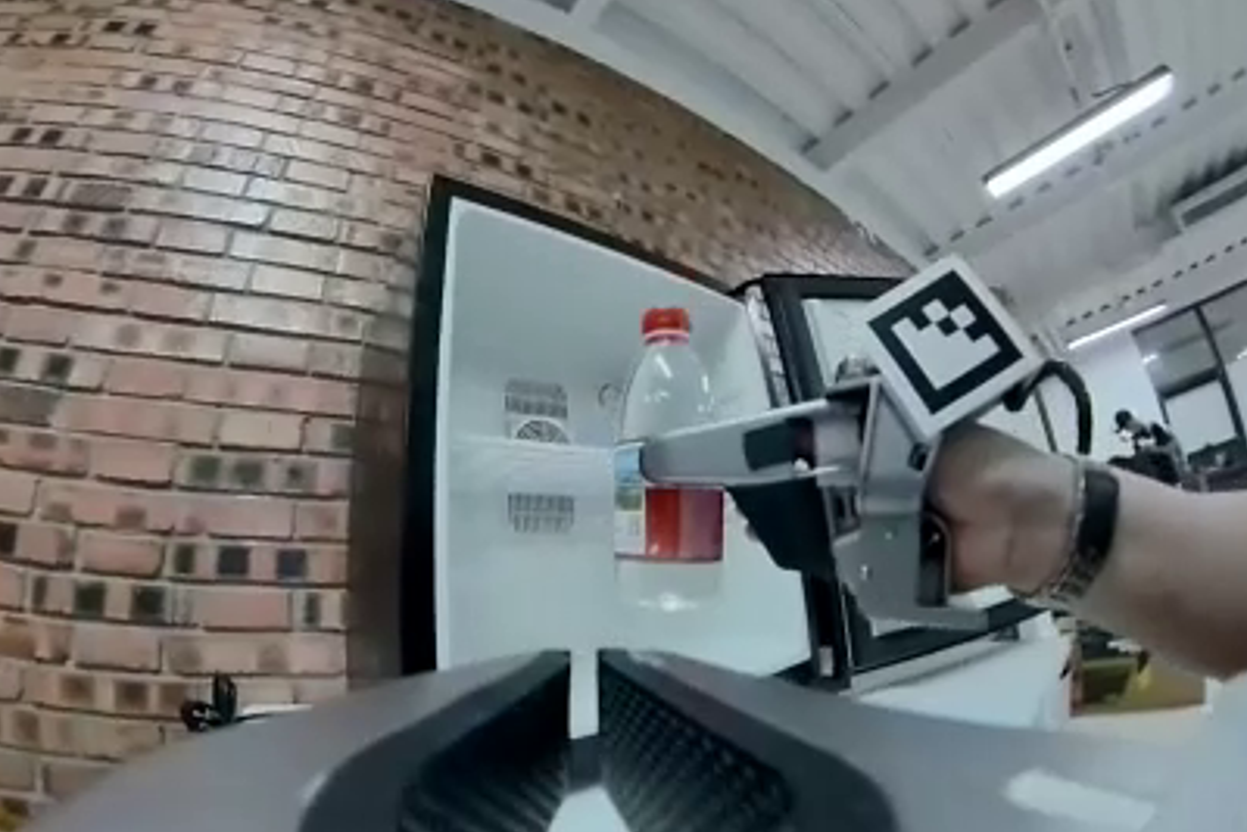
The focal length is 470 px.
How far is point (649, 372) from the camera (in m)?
0.267
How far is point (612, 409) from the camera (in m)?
0.665
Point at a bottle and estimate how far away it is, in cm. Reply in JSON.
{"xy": [665, 531], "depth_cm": 23.8}
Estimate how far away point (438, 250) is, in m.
0.345
